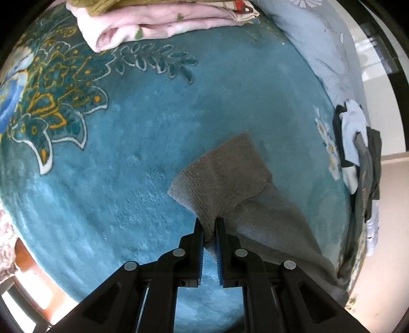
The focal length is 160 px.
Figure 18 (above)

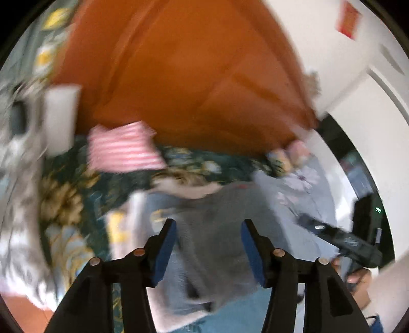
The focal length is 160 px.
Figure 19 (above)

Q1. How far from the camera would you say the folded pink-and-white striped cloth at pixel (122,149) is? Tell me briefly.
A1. The camera is 34.7 cm from the folded pink-and-white striped cloth at pixel (122,149).

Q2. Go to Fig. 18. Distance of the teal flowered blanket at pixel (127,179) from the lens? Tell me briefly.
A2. Close to 10.7 cm.

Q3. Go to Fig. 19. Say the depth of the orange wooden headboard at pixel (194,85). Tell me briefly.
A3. Roughly 36.9 cm.

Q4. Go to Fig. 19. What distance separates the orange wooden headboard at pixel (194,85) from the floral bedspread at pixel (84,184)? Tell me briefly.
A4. approx 36.6 cm

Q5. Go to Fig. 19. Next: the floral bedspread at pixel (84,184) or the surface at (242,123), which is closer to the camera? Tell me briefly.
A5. The floral bedspread at pixel (84,184), I think.

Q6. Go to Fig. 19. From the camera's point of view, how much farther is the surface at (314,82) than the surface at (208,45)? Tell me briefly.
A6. Around 48.4 cm deeper.

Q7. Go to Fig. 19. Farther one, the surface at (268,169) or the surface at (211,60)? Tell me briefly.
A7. The surface at (268,169) is further away.

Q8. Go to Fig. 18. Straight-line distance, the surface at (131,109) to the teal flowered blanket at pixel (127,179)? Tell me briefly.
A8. I get 5.9 cm.

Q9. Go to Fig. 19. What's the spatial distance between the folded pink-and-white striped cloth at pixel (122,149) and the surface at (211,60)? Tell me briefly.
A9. 31.9 cm or so.

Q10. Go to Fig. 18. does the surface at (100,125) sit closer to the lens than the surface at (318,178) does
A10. yes

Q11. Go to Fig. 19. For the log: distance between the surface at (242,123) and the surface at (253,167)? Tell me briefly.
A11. Straight line: 34.8 cm.

